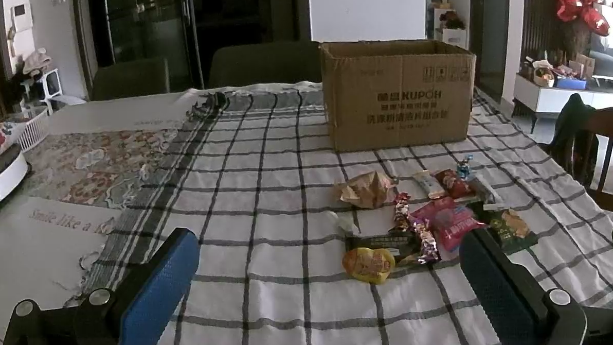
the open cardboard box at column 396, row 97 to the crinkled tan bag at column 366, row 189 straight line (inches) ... 6
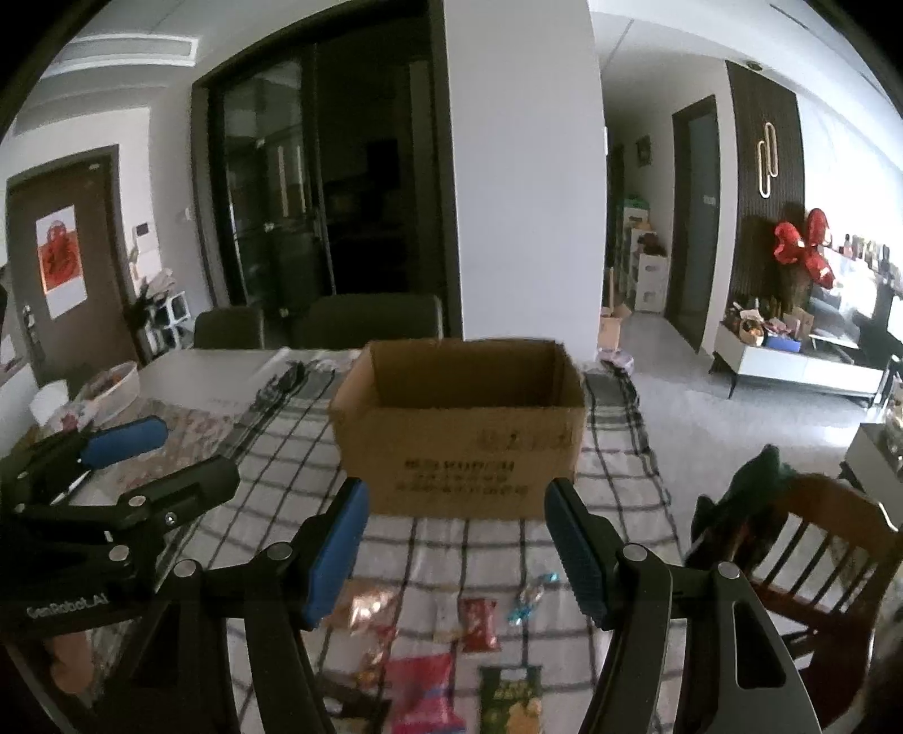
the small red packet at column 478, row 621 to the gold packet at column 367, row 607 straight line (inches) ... 4
